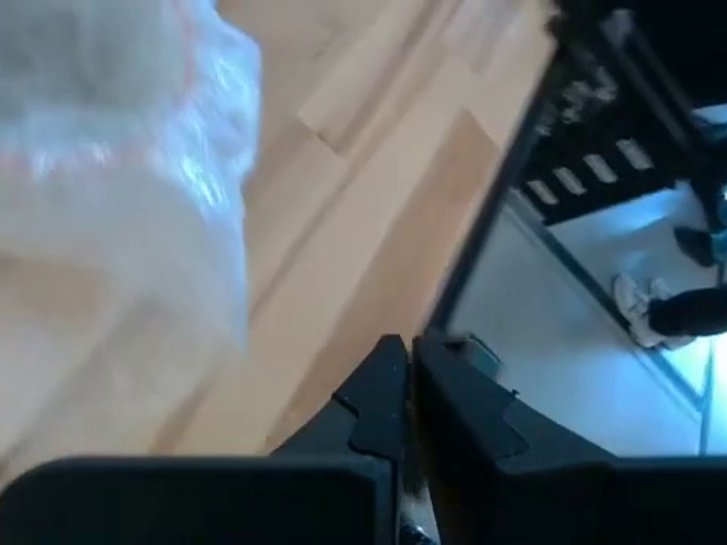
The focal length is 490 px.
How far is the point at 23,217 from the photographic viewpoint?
0.20 metres

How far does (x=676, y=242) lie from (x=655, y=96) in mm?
2106

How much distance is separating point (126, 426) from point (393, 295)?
0.518 feet

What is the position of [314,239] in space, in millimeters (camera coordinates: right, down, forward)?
(-28, -18, 276)

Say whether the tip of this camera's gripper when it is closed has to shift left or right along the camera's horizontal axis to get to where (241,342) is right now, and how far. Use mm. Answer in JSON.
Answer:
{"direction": "left", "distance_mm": 71}

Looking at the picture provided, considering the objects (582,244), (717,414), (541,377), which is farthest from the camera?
(717,414)

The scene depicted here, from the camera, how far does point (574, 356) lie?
167.3 centimetres

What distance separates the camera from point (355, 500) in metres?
0.03

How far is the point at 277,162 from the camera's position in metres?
0.27

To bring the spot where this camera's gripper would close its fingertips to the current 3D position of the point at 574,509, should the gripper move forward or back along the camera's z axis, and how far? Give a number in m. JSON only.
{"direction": "back", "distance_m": 0.069}

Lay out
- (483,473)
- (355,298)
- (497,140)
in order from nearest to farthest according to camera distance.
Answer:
(483,473) → (355,298) → (497,140)

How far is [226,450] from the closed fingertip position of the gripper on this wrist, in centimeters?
15.1

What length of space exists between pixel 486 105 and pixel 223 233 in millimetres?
249

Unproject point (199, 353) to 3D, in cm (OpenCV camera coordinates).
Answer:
(-7.7, 3.8, 22.9)

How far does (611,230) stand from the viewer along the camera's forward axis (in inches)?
78.20

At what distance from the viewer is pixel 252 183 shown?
0.26 meters

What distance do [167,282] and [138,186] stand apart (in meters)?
0.05

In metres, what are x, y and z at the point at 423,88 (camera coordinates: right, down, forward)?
(0.043, -0.133, 0.353)

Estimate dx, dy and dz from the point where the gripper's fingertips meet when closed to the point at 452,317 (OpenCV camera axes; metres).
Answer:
(0.047, 0.009, 0.210)

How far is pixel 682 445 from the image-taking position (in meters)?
1.93

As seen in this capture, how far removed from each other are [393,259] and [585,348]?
1.63m

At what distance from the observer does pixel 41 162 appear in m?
0.21

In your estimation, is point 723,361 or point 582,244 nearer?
point 582,244

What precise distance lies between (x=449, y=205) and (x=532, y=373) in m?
1.33

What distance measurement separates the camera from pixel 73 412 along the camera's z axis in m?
0.20

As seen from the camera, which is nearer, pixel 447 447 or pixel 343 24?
pixel 447 447

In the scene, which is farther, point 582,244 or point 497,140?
point 582,244
